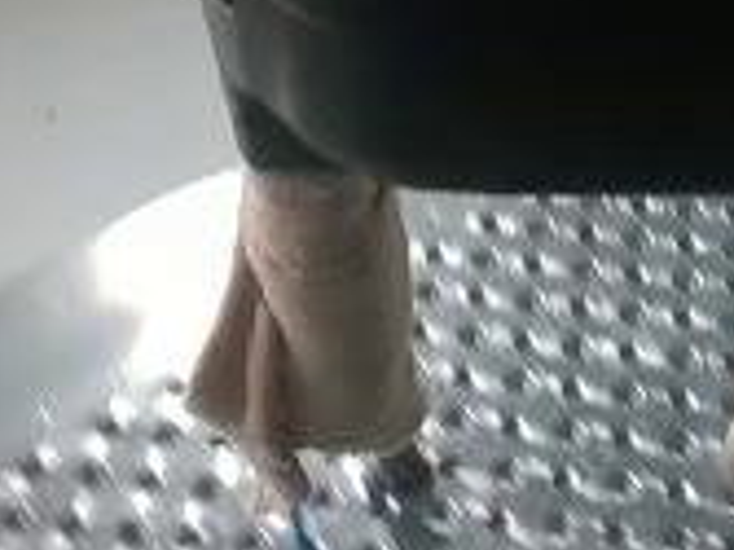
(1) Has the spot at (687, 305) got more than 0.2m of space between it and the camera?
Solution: Yes
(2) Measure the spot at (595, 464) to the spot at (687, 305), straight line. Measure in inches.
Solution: My estimate is 2.3in.
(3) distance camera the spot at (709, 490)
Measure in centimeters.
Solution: I'd say 31.4cm.
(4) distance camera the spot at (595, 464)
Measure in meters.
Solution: That's 0.322m.
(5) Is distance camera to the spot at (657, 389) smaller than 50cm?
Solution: Yes
